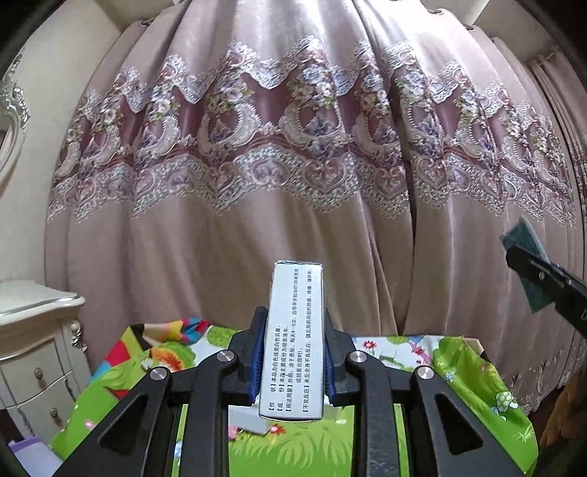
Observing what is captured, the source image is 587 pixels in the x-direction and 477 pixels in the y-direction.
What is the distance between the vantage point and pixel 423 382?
58 mm

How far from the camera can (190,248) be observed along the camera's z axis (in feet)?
2.171

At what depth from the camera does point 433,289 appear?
1.943 ft

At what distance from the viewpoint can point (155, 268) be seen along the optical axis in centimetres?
59.7

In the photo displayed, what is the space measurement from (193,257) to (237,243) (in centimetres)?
17.0

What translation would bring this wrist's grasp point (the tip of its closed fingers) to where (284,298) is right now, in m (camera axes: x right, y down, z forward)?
(-0.002, -0.015, -0.031)

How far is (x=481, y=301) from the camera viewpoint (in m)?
0.534

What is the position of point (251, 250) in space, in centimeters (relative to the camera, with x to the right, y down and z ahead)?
(-10.3, -0.9, 61.5)

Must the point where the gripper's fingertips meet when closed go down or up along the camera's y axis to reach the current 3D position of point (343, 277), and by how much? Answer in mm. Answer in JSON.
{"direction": "down", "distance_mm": 35}

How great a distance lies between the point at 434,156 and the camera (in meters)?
0.507

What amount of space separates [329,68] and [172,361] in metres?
0.971

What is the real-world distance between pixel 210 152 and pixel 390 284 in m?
0.671

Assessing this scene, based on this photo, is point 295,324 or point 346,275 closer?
point 295,324

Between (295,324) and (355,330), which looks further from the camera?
(355,330)

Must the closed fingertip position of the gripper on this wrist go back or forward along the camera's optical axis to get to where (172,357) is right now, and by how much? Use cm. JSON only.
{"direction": "forward", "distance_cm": 34.2}

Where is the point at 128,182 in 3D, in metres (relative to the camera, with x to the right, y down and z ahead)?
(-0.529, -0.234, 0.581)

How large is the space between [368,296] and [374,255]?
12.3cm

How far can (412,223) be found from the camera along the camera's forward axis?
58.5 centimetres

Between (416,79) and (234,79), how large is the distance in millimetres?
588

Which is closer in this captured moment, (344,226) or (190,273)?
(344,226)

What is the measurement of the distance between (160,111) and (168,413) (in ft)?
2.636

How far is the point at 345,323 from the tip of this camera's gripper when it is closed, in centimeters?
60.0

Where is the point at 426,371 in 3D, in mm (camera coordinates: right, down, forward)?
(49, 42, 62)

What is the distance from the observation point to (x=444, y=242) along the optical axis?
0.553 meters

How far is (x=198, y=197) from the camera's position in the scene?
641 millimetres
